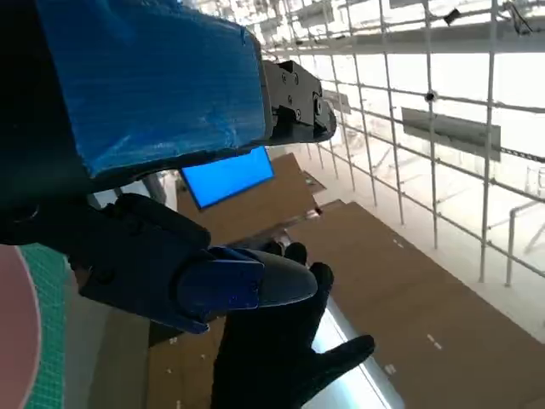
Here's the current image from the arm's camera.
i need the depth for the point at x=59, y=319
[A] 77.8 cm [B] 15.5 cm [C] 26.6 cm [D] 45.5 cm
D
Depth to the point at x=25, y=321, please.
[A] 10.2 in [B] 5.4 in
A
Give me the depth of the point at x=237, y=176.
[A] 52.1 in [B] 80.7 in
A
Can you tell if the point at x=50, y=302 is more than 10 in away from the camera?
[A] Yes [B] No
A
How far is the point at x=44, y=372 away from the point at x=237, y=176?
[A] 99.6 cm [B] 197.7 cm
A
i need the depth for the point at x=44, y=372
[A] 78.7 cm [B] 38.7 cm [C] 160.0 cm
B
